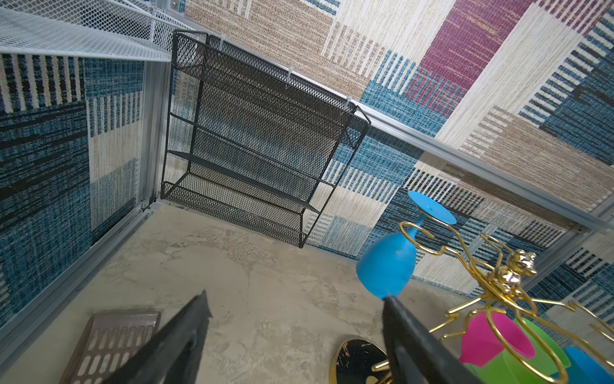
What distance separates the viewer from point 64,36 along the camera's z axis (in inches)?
8.20

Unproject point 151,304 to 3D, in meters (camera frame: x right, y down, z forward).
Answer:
(-0.241, 0.187, 0.363)

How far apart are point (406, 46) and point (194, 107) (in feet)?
1.56

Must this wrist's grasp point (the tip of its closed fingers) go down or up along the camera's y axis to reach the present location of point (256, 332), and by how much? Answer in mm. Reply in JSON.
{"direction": "down", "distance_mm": 199}

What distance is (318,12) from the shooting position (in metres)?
0.42

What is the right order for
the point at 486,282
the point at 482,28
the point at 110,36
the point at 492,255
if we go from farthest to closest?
1. the point at 492,255
2. the point at 482,28
3. the point at 110,36
4. the point at 486,282

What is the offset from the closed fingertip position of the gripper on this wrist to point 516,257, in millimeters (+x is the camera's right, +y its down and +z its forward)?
(240, 22, 138)

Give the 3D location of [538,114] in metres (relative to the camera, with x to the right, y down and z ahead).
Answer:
(0.568, -0.155, 0.500)

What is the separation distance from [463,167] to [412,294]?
0.38m

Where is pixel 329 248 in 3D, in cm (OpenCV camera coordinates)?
(11.2, 18.7, 68.8)

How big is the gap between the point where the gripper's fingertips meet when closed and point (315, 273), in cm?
50.0

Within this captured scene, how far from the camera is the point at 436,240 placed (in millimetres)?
682

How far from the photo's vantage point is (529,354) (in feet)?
1.24

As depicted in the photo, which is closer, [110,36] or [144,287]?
[110,36]

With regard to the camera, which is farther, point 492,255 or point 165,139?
point 492,255

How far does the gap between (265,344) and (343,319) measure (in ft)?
0.63

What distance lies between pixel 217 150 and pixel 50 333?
38.9 cm

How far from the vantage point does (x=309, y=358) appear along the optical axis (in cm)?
38.9

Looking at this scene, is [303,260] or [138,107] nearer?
[138,107]

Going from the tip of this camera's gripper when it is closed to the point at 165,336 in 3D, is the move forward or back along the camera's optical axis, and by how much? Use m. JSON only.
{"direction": "back", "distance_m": 0.024}

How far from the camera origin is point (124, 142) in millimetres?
450

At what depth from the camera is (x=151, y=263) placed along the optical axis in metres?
0.42

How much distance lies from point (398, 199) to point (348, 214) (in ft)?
0.49

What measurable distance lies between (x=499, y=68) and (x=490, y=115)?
0.10 metres

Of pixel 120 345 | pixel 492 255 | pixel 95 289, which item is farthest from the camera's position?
pixel 492 255

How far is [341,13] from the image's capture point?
41.8 centimetres

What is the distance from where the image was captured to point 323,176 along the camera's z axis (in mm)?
587
